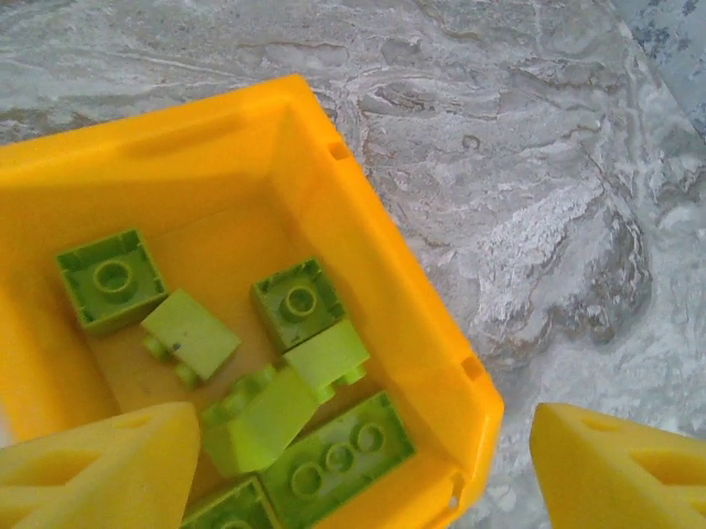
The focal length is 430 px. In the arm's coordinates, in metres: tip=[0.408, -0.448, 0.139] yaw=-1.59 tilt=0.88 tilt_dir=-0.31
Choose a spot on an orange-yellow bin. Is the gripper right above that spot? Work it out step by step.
Orange-yellow bin: at (386, 287)
Where the gripper would land: (298, 432)
Gap right in the image ≈ 0.024 m
Gap up in the image ≈ 0.048 m
Image right, in the arm's axes = (cos(yaw), sin(yaw)) = (cos(-1.59), sin(-1.59)) = (-0.019, -1.000)
Image up, in the arm's axes = (-sin(yaw), cos(yaw)) = (1.000, -0.019)
Move = gap right × image right + gap up × image up = 0.024 × (-0.019, -1.000) + 0.048 × (1.000, -0.019) = (0.048, -0.025) m
New position = tip + move = (0.408, -0.448) + (0.048, -0.025) = (0.456, -0.473) m
Length of the move = √(0.048² + (-0.025)²) = 0.054 m
Lined up (within 0.02 m)? 0.054 ≥ 0.02, so no
